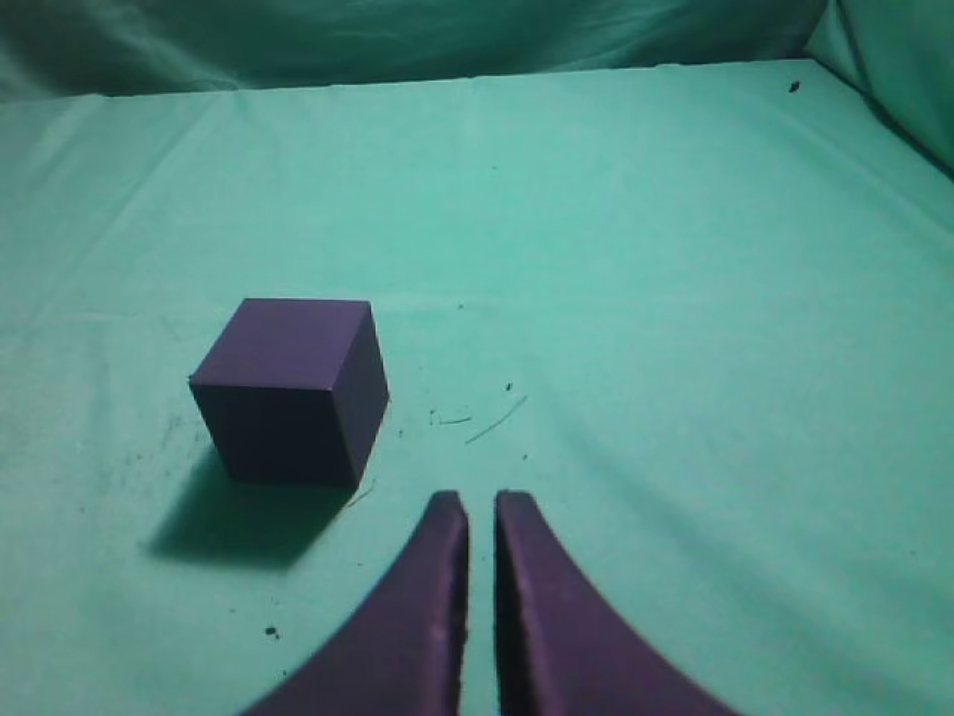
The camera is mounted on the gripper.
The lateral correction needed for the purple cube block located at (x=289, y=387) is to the left.
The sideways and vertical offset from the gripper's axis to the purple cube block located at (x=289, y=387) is 6.2 cm left and 5.0 cm down.
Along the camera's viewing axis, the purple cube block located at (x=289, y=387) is 25.6 cm out.
